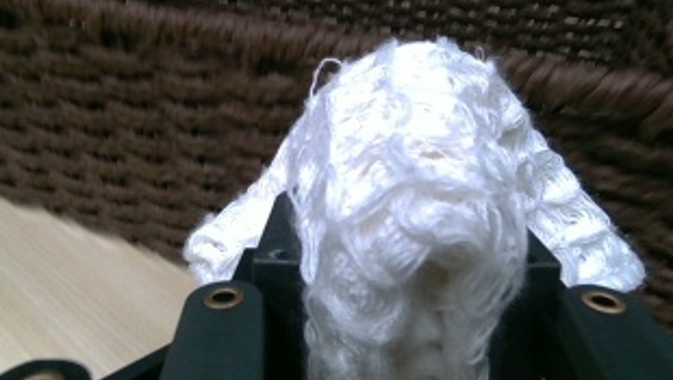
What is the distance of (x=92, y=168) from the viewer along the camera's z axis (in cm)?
19.5

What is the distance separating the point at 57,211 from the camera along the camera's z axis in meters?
0.234

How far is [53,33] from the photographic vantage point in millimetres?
154

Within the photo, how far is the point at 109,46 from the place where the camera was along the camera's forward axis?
149 millimetres

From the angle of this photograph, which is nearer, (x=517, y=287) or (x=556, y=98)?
(x=517, y=287)

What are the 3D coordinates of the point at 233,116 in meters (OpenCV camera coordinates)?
(-0.032, -0.023, 0.148)

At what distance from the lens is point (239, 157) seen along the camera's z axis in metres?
0.161

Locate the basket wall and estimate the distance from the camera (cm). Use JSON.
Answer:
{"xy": [42, 109], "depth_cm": 18.5}

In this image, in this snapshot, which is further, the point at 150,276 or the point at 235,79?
the point at 150,276

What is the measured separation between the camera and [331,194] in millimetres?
74

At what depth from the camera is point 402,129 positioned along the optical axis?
75 millimetres

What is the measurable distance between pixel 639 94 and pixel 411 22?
0.952 feet

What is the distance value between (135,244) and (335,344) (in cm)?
18.5

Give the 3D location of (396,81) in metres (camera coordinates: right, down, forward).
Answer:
(0.010, -0.019, 0.083)

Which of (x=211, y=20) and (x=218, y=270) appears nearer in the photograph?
(x=218, y=270)

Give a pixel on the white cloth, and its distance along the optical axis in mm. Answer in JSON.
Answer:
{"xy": [415, 174], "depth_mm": 69}

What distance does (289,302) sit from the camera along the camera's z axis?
2.97 inches

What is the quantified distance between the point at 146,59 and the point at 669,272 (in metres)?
0.166

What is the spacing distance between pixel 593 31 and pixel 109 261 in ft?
1.128
